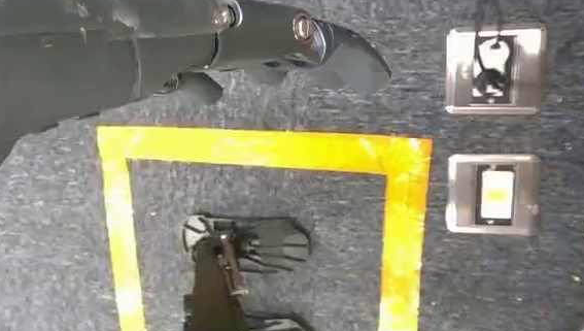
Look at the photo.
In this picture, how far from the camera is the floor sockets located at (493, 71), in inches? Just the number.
21.1
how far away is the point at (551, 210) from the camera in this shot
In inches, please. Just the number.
21.7
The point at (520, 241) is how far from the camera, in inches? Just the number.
22.4
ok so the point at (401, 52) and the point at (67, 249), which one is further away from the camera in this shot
point at (67, 249)
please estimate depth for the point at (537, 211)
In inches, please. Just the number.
21.9
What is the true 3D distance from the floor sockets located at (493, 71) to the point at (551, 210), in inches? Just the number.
7.2
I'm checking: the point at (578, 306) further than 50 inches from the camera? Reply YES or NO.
NO
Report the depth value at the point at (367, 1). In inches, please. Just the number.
22.2
